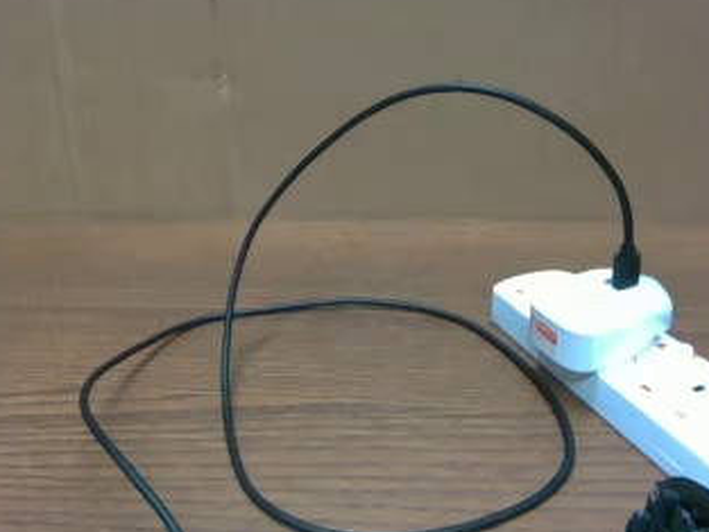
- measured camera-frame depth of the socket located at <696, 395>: 37.1 cm.
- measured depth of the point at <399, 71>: 58.6 cm.
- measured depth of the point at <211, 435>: 38.9 cm.
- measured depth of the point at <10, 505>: 34.5 cm.
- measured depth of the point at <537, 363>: 44.1 cm.
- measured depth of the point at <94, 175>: 64.9 cm.
